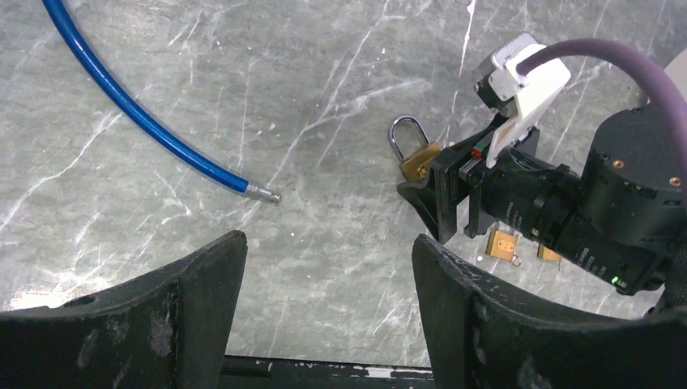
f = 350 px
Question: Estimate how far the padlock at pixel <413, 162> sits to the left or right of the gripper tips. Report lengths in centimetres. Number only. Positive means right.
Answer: 7.9

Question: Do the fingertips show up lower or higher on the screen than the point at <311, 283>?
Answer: higher

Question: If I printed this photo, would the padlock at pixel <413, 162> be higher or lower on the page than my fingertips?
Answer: higher

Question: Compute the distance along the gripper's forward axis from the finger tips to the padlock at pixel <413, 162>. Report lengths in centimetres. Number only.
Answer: 18.2

